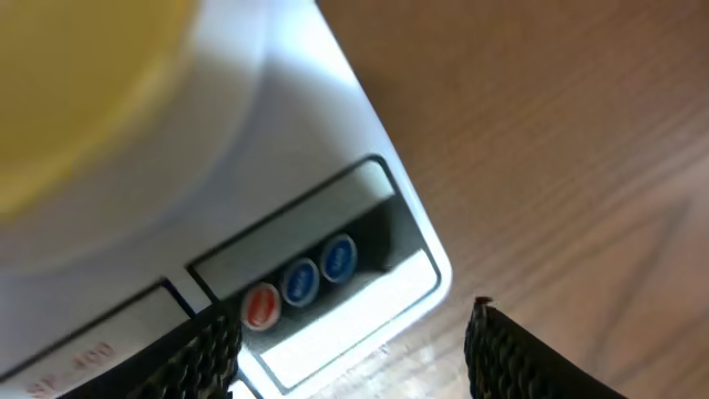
> How far are the gripper fingertips from the white plastic scale located at x=213, y=205? Report lengths in centimetres.
5.3cm
> What's the forward offset of the pale-yellow bowl located at x=92, y=51 from the fingertips along the tool axis? Report lengths in centimetres.
1.2cm
> Side of the pale-yellow bowl located at x=92, y=51 with respect to the end effector: left or right?
left
